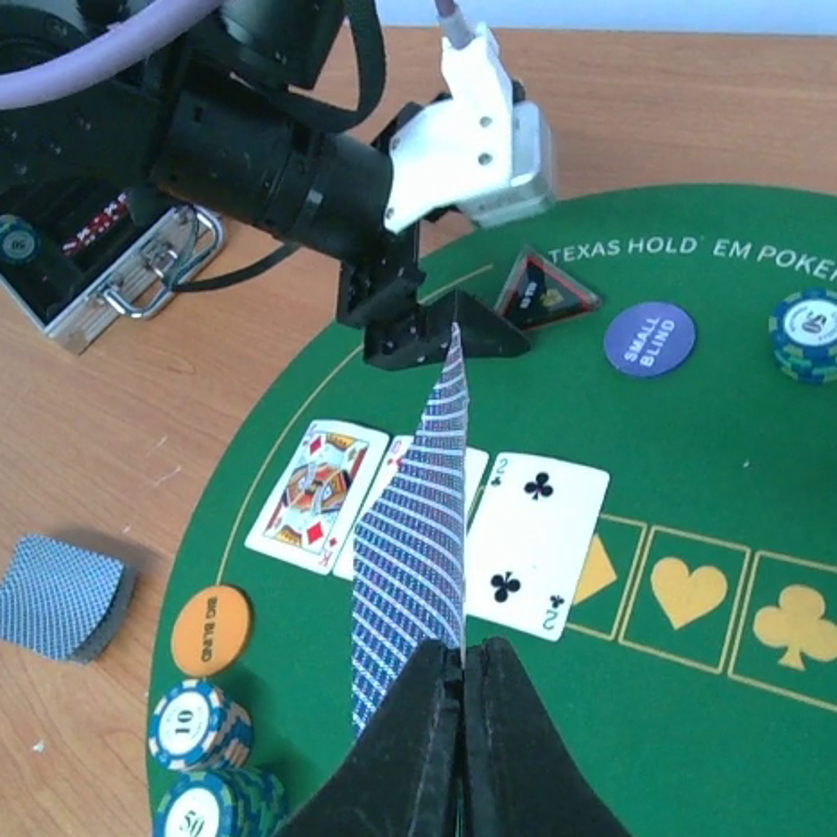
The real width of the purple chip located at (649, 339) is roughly 0.04 metres.
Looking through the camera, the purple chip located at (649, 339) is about 0.37 metres away.
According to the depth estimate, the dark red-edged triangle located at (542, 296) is 0.40 metres from the camera.
